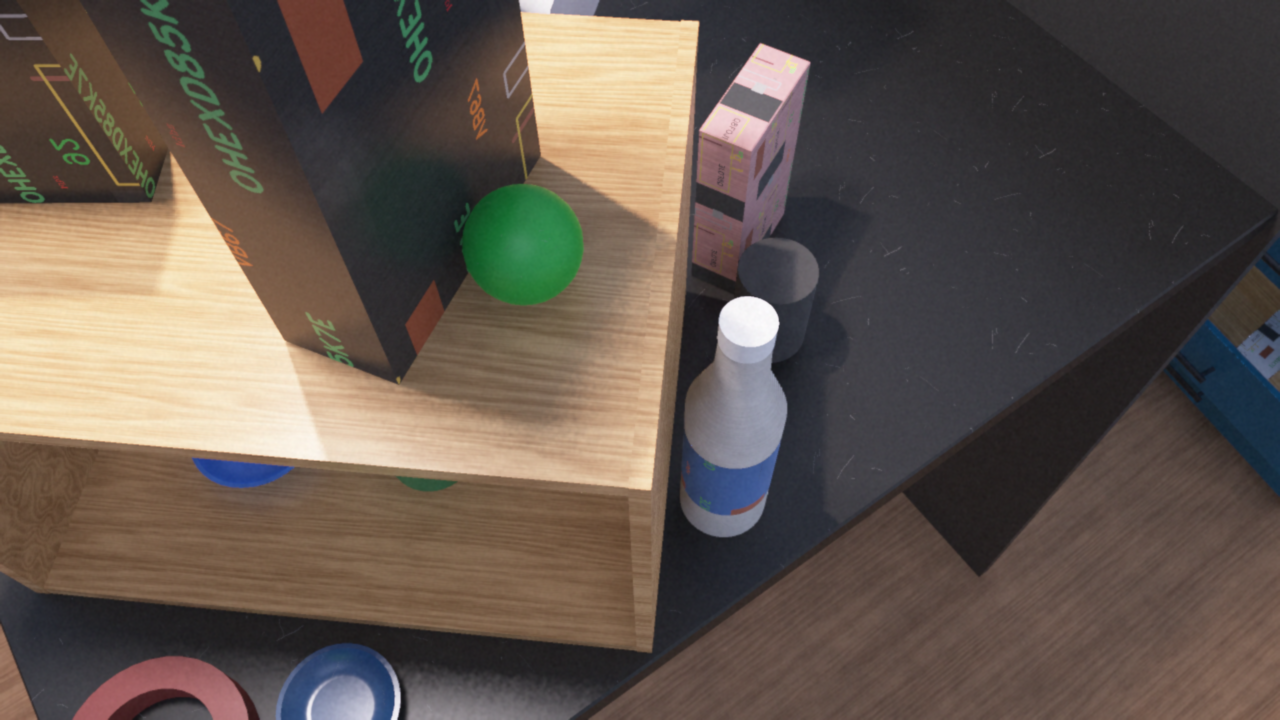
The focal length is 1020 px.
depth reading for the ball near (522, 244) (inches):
17.2
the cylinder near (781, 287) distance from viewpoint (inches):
28.0
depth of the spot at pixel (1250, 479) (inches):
67.7
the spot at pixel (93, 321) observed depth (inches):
18.9
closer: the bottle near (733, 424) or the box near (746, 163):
bottle
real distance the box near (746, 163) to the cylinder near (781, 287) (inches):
3.6
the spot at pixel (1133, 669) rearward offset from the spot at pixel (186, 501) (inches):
33.5
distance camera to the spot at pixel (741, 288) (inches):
28.3
